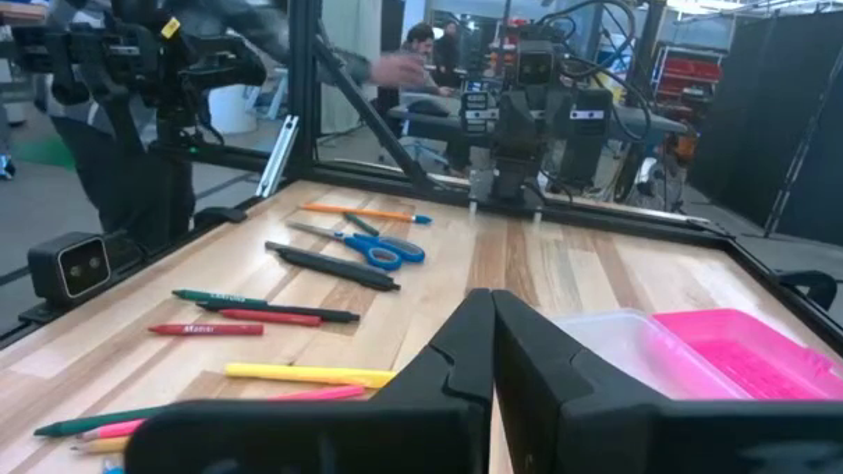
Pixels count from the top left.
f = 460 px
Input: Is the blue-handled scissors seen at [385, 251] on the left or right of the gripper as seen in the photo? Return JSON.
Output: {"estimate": "left"}
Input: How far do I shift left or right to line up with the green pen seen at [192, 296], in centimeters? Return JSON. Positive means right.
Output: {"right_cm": -24.2}
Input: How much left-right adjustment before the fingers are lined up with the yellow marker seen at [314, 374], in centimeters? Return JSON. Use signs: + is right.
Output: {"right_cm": -11.0}
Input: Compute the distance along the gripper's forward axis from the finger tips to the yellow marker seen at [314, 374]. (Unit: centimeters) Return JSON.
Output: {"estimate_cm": 18.3}
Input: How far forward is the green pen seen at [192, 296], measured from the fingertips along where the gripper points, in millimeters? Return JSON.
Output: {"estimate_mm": 268}
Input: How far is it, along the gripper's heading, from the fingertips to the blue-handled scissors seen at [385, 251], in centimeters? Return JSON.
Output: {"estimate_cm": 40.6}
